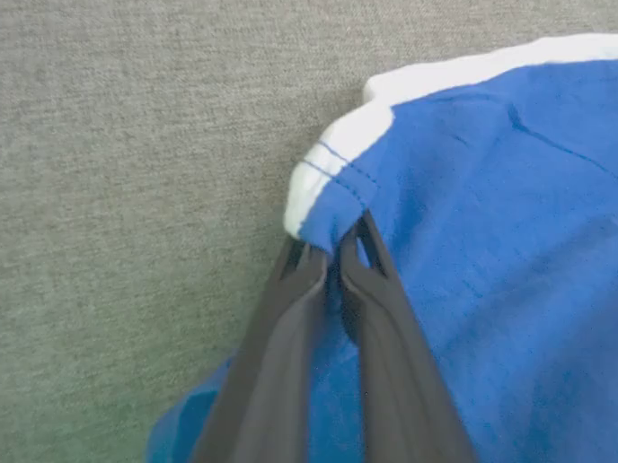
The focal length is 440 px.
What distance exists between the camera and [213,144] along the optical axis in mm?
126

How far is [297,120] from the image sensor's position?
5.27 inches

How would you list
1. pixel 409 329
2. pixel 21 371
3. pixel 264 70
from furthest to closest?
pixel 264 70 > pixel 21 371 > pixel 409 329

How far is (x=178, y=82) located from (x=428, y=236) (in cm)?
8.8

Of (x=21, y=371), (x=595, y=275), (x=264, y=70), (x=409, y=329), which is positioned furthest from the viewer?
(x=595, y=275)

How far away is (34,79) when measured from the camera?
115 millimetres

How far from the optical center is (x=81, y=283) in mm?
115

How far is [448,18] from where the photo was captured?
0.154 meters

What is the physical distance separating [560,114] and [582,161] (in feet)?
0.064

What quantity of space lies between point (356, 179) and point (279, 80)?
0.048 m

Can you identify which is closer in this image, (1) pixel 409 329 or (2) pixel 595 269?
(1) pixel 409 329

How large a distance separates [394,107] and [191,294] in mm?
83

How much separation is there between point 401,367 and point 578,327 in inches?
4.22

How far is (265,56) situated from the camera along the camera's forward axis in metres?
0.133

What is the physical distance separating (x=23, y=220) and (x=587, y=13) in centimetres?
22.0

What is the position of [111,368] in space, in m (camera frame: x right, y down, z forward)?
(-0.050, 0.035, 0.116)

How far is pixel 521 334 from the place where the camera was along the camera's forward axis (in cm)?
14.0

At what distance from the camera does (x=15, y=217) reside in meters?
0.112

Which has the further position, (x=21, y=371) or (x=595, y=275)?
(x=595, y=275)

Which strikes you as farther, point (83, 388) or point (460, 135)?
point (460, 135)

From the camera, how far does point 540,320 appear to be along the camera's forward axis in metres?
0.143

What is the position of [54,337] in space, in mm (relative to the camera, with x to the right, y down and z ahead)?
(-63, 26, 113)

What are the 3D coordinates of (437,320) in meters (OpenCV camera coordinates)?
(0.038, 0.026, 0.135)
